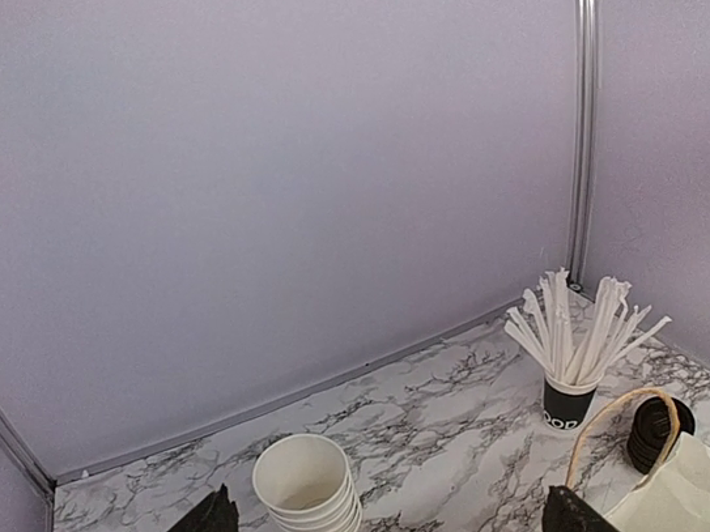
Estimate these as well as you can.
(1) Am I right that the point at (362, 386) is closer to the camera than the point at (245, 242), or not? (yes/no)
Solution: no
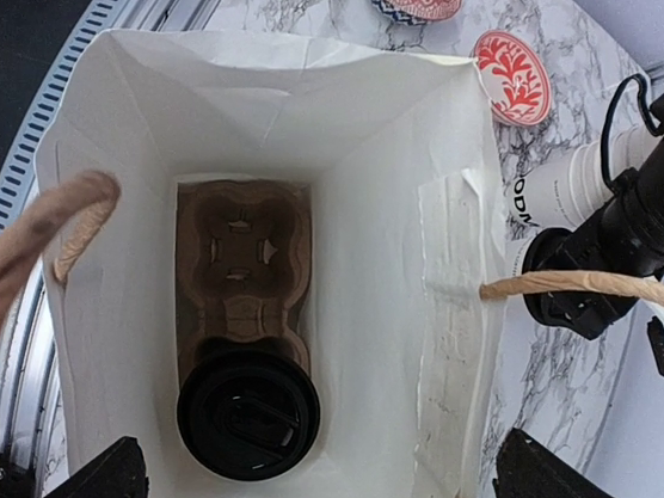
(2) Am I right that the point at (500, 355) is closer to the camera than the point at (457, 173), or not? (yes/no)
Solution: no
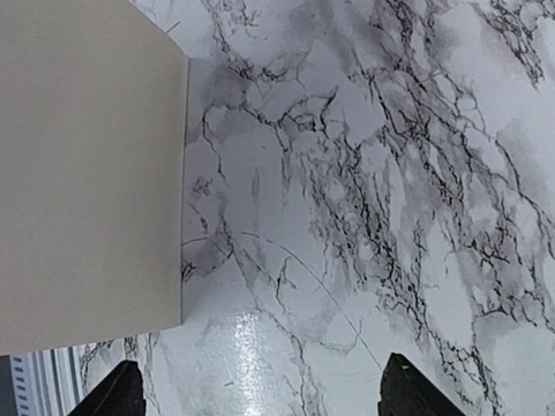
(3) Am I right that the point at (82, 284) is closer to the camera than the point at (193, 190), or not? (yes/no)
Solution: yes
